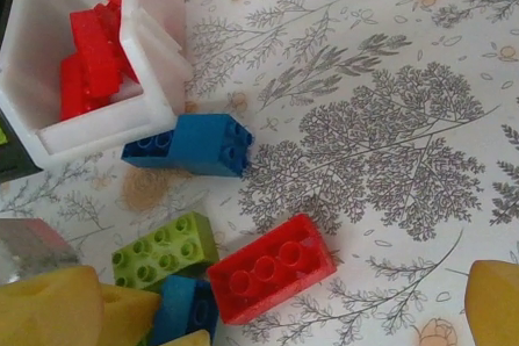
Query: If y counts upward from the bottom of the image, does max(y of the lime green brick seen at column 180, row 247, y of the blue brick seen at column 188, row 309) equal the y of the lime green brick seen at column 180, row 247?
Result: Yes.
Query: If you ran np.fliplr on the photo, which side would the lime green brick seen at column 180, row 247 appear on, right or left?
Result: Right.
